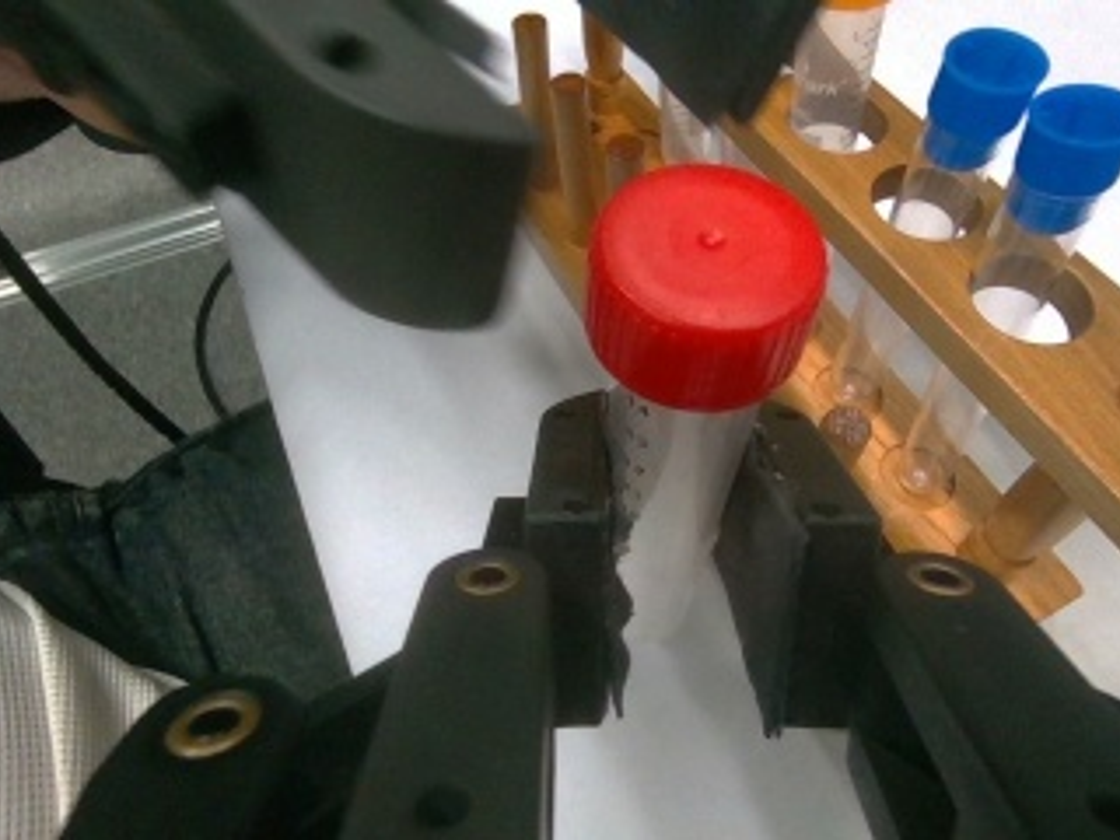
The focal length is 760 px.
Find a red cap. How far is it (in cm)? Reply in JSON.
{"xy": [705, 246], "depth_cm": 5.2}
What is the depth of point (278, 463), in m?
0.299
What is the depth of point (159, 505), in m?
0.292
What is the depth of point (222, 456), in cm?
30.6
